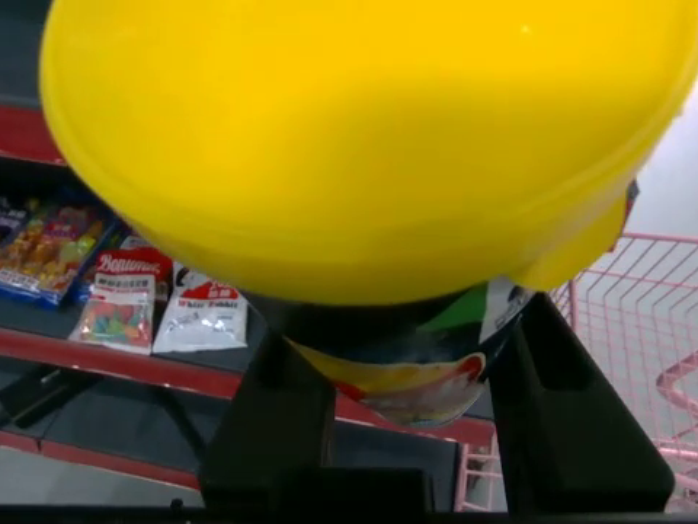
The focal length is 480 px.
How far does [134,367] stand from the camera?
0.721 meters

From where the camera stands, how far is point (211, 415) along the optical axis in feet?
3.444

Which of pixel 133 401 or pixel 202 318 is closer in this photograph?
pixel 202 318

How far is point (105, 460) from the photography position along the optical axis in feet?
3.354

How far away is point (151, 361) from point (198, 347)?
2.83 inches

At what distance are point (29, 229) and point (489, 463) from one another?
3.237 feet

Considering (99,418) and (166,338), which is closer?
(166,338)

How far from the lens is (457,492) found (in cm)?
94.6

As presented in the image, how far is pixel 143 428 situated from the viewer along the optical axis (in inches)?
40.69

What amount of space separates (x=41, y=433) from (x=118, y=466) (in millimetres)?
182

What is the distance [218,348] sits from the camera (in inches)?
27.88

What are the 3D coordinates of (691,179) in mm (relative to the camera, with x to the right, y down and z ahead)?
(1348, -324, 1819)

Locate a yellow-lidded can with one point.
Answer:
(370, 146)

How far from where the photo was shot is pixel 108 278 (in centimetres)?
75.3

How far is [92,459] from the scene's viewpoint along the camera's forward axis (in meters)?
1.029

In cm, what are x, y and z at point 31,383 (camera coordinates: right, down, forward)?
(-69.5, 26.6, 106.5)

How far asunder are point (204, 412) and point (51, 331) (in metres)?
0.412

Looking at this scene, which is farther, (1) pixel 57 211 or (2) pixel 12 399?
(2) pixel 12 399
